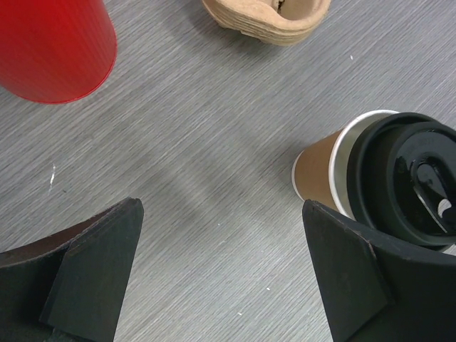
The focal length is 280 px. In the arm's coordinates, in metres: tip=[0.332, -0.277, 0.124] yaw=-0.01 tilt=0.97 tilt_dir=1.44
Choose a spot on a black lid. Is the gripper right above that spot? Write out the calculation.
Black lid: at (401, 174)
Spot straight below the gripper: (202, 202)
Error right in the picture ≈ 0.100 m
Error up in the picture ≈ 0.017 m
Picture right, in the arm's axes = (cos(yaw), sin(yaw)) = (cos(-0.01), sin(-0.01)) = (1.000, -0.010)
Picture up, in the arm's axes = (-sin(yaw), cos(yaw)) = (0.010, 1.000)
Move = error right * picture right + error up * picture up = 0.100 * (1.000, -0.010) + 0.017 * (0.010, 1.000) = (0.100, 0.016) m
Goal = tip + move = (0.332, -0.277) + (0.100, 0.016) = (0.432, -0.261) m
Length of the move = sqrt(0.100^2 + 0.016^2) = 0.101 m
Lined up (within 0.02 m)? 0.101 >= 0.02, so no
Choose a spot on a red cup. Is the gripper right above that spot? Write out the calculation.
Red cup: at (59, 43)
Spot straight below the gripper: (202, 202)
Error right in the picture ≈ -0.093 m
Error up in the picture ≈ 0.095 m
Picture right, in the arm's axes = (cos(yaw), sin(yaw)) = (cos(-0.01), sin(-0.01)) = (1.000, -0.010)
Picture up, in the arm's axes = (-sin(yaw), cos(yaw)) = (0.010, 1.000)
Move = error right * picture right + error up * picture up = -0.093 * (1.000, -0.010) + 0.095 * (0.010, 1.000) = (-0.092, 0.096) m
Goal = tip + move = (0.332, -0.277) + (-0.092, 0.096) = (0.240, -0.181) m
Length of the move = sqrt((-0.092)^2 + 0.096^2) = 0.133 m
Lined up (within 0.02 m)? 0.133 >= 0.02, so no
